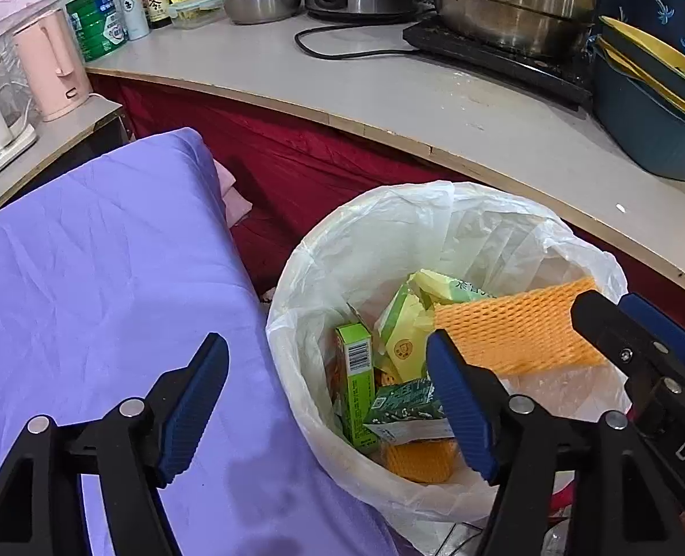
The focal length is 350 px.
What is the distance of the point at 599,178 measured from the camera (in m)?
0.281

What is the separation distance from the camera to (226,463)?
0.187 meters

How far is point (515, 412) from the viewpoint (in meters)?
0.075

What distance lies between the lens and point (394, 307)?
0.974 feet

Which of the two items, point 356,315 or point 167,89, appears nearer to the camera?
point 356,315

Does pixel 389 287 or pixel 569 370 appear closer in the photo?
pixel 569 370

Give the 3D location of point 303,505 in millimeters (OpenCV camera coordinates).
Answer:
(-20, 134, 176)

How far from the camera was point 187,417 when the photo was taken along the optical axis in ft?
0.251

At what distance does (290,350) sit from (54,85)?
2.551ft

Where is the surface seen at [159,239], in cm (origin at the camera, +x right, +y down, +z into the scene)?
(-16.4, -3.2, 28.7)

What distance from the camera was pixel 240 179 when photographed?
0.676 meters

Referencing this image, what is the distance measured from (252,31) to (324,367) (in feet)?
2.040

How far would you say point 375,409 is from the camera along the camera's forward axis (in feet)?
0.977

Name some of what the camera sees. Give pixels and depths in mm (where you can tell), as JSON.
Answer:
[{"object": "orange foam net", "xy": [514, 334]}, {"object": "white liner", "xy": [382, 213], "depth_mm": 288}, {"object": "pale counter", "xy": [439, 110], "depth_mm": 341}, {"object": "pink kettle", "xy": [51, 64], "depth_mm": 440}]

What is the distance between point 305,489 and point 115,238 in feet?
0.897

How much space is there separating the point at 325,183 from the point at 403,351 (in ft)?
1.082

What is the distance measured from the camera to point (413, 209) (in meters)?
0.295

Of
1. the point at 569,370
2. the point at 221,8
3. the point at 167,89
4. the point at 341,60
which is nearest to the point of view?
the point at 569,370
